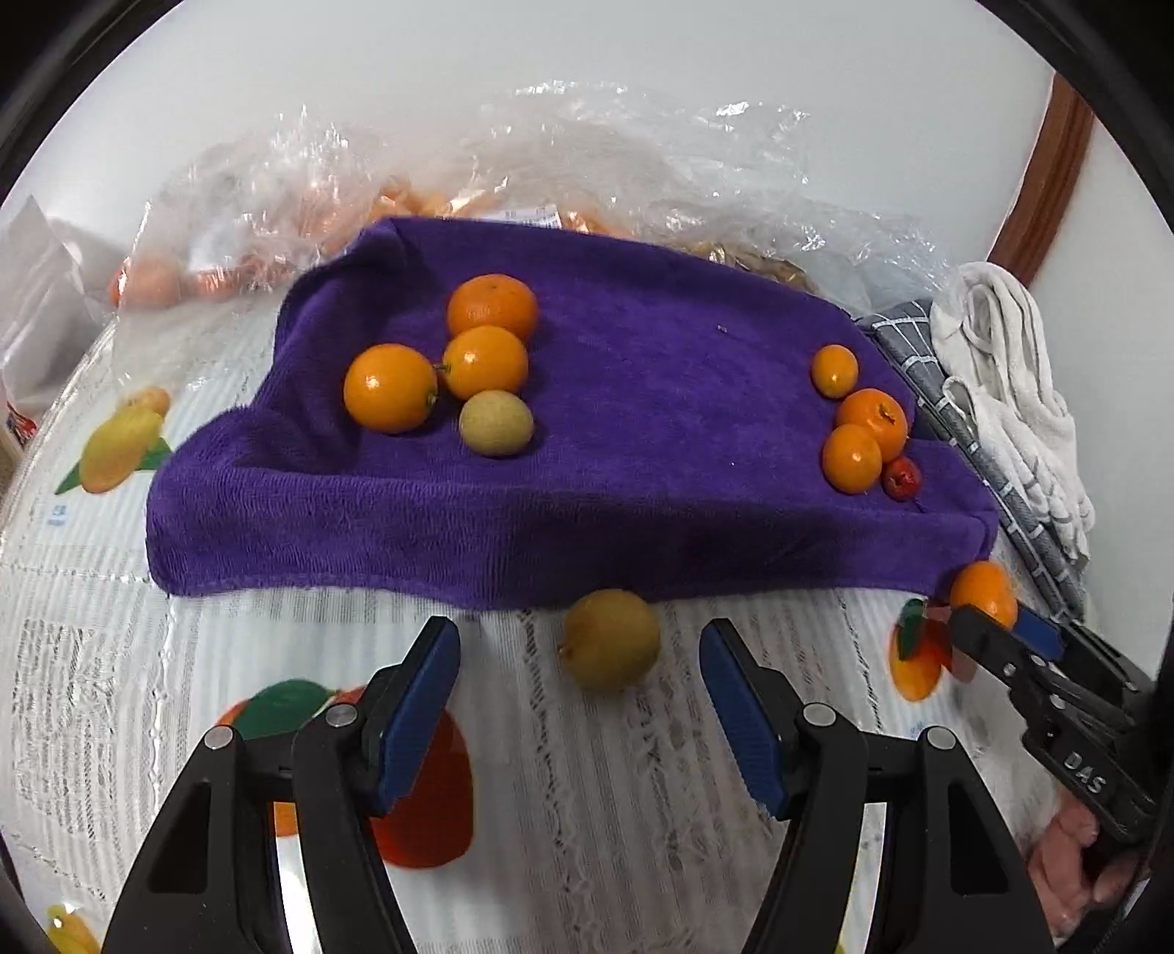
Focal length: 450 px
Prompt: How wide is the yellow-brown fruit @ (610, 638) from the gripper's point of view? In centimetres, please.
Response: 2.6 centimetres

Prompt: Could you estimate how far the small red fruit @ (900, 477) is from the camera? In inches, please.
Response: 7.7 inches

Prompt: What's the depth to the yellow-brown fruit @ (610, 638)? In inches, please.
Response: 4.4 inches

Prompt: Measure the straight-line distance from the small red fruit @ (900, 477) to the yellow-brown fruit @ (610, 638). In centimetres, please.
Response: 18.9 centimetres

